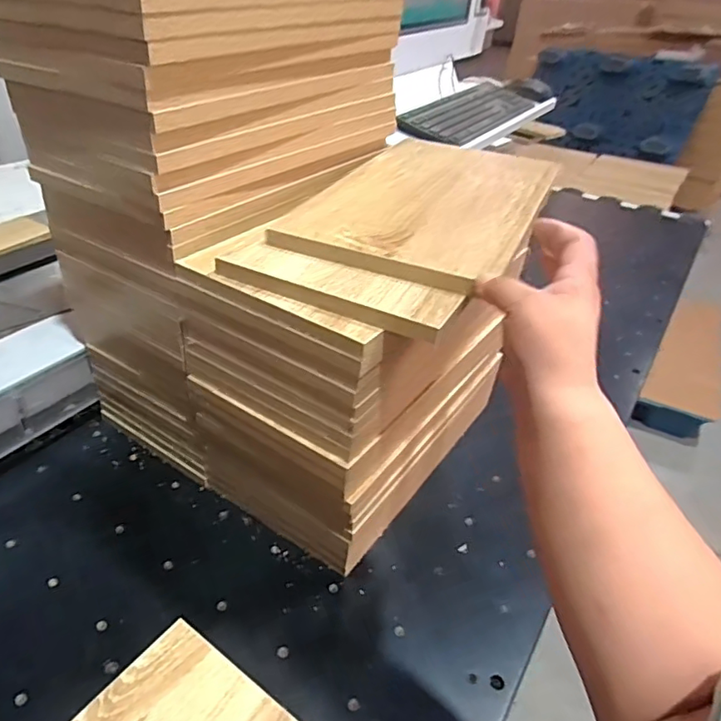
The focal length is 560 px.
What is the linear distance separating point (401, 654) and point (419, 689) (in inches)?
1.28

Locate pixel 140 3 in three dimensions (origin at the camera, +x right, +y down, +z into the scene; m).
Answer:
(-0.146, -0.233, 0.367)

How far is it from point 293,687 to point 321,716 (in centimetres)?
3.3

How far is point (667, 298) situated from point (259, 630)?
953 mm

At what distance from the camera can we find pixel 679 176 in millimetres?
2240

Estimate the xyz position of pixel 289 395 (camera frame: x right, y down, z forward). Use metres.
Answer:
(-0.062, 0.031, 0.474)

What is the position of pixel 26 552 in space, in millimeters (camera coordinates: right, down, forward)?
(-354, 203, 544)

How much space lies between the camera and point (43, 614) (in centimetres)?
49.0

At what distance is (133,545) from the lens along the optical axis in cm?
56.4

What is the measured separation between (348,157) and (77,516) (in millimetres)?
508

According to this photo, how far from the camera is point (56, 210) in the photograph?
0.544 m

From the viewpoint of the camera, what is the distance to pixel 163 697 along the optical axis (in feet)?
1.414

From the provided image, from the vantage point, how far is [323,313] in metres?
0.427

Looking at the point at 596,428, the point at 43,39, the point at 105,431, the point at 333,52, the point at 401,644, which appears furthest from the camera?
the point at 105,431

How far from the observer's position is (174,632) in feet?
1.565

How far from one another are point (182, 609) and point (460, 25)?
126.8 cm

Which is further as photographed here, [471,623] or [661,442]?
[661,442]

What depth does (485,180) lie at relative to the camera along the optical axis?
0.637 metres

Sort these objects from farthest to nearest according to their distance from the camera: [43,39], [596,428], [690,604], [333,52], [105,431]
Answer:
[105,431] > [333,52] > [43,39] > [596,428] > [690,604]

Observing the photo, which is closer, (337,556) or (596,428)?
(596,428)

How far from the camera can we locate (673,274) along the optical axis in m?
1.169

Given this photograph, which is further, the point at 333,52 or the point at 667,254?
the point at 667,254

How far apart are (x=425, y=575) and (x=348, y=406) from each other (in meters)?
0.244
